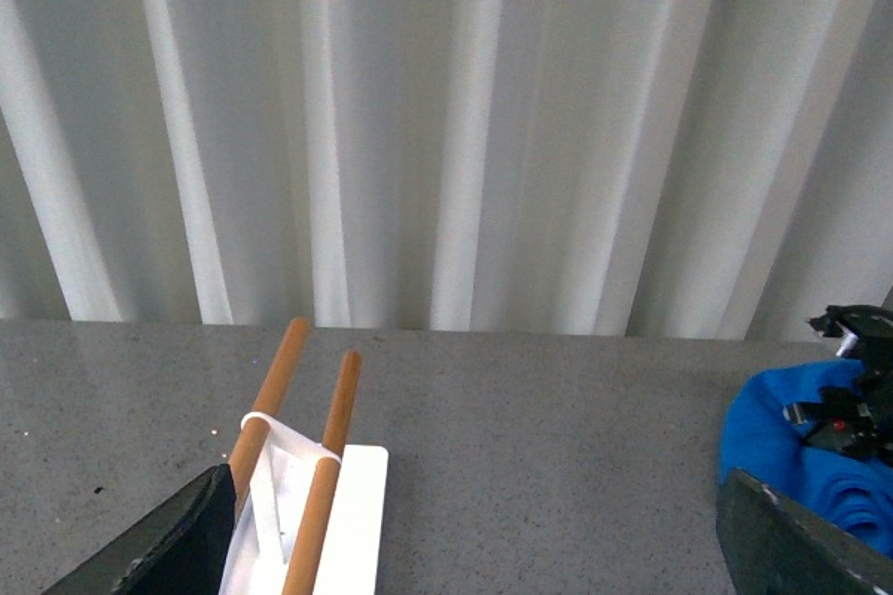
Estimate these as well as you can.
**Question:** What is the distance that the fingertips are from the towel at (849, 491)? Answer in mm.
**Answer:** 450 mm

